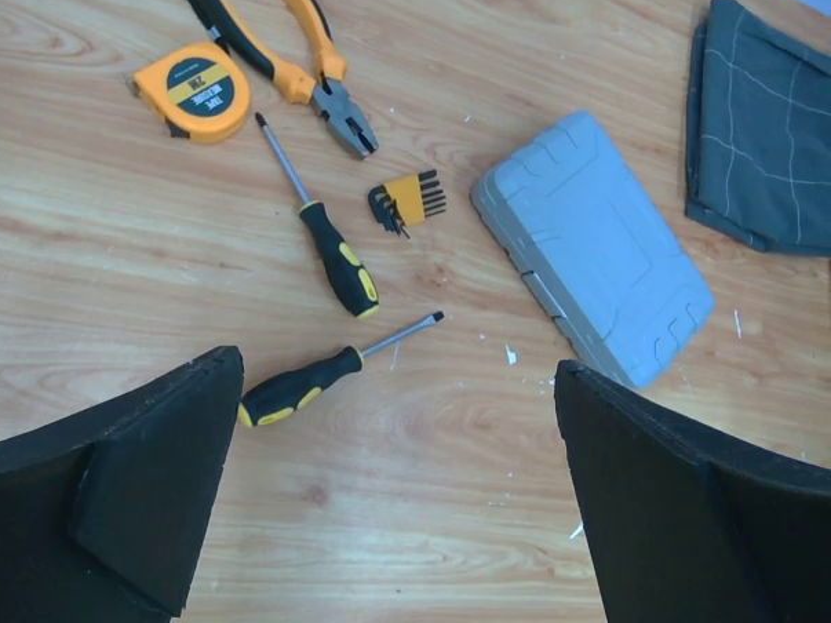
Input: side-to-side offset of the pliers from fingertips
Output: 2.2 inches to the left.
Input: How far should the end effector advance along its axis to be level with the pliers?
Output: ~10.4 inches.
